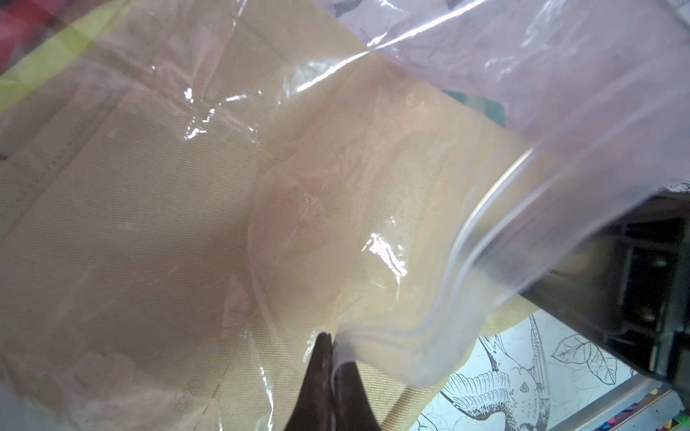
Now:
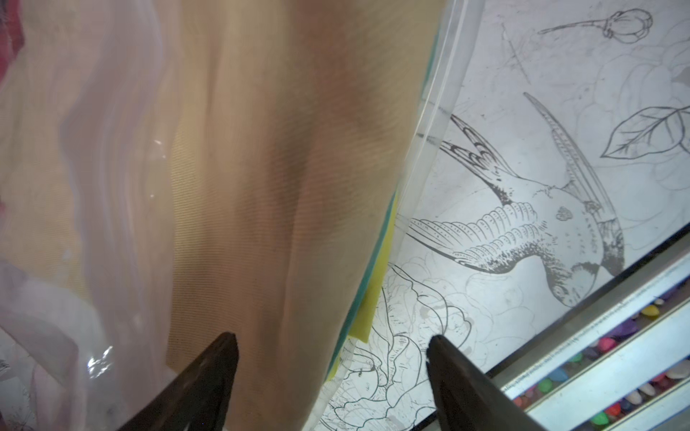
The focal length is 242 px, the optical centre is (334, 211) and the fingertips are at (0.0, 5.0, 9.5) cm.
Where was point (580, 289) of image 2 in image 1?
out of view
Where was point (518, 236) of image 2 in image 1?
[496, 396]
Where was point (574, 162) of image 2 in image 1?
[538, 354]
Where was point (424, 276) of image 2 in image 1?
[428, 411]
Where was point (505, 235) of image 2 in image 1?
[489, 392]
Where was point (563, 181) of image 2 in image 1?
[529, 365]
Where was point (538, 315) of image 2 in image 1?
out of view
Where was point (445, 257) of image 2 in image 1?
[446, 399]
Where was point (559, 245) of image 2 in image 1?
[517, 408]
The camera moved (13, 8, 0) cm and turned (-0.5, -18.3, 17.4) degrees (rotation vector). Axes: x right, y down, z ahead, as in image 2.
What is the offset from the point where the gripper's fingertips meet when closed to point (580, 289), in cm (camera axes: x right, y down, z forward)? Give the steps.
Match in image 1: out of view, so can't triangulate
Estimated depth ≈ 15.1 cm
Right of the camera ≈ 15.4 cm
Down from the camera ≈ 4.6 cm
From the fingertips = (right, down, depth) − fingertips = (15.4, 4.6, 15.1) − (0.0, 5.0, 9.5) = (15.4, -0.4, 5.6) cm
Between the fingers? no
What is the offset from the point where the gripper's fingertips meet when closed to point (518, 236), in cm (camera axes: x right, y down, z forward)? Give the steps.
Match in image 1: (496, 396)
Lens distortion: small
Without the rotation = (496, 396) rotated by (0.5, 18.3, -17.4) degrees = (721, 373)
Parallax in x = 721 − 518 = 203 px
Pixels from centre = 721 − 334 = 387 px
Depth = (focal length × move right − pixels from centre × move ahead) ÷ parallax = (242 × 13 − 387 × 0) ÷ 203 = (3146 − 0) ÷ 203 = 3146 ÷ 203 = 15.5 cm
Right of the camera ≈ 11.9 cm
Down from the camera ≈ 1.5 cm
From the fingertips = (right, down, depth) − fingertips = (11.9, 1.5, 15.5) − (0.0, 5.0, 9.5) = (11.9, -3.5, 6.0) cm
Between the fingers? no
